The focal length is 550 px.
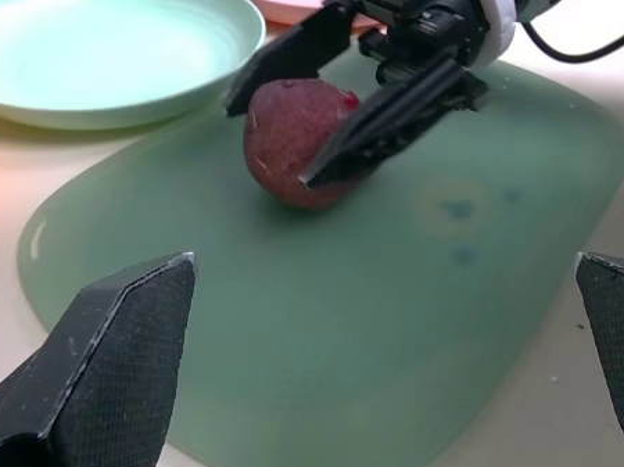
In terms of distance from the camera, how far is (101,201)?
24.9 cm

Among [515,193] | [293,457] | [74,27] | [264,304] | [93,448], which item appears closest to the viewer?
[93,448]

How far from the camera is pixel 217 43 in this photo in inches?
14.27

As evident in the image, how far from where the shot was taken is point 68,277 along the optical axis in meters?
0.22

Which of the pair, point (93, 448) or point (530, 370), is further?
point (530, 370)

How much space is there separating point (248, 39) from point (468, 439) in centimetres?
27.5

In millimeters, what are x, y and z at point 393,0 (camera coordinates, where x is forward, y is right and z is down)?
(225, 34, -97)

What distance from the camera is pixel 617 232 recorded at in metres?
0.25

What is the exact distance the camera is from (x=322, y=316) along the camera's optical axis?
0.677ft

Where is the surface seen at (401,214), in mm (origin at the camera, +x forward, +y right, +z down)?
(248, 41, -9)

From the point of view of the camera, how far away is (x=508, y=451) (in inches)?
6.79

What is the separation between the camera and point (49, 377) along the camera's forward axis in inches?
2.49

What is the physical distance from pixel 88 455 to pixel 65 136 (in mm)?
258

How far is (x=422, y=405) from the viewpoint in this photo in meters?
0.18

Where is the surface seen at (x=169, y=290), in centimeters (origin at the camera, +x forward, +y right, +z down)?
(8.9, -2.3, 0.9)

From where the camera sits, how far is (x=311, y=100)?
223mm

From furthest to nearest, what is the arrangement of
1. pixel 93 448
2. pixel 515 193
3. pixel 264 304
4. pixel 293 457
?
1. pixel 515 193
2. pixel 264 304
3. pixel 293 457
4. pixel 93 448

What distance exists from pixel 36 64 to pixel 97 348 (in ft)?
1.07

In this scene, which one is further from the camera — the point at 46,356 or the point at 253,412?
the point at 253,412

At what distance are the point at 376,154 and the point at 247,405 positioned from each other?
3.99 inches

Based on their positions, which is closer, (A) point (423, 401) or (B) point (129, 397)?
(B) point (129, 397)

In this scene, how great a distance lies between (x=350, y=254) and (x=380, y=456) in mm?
85
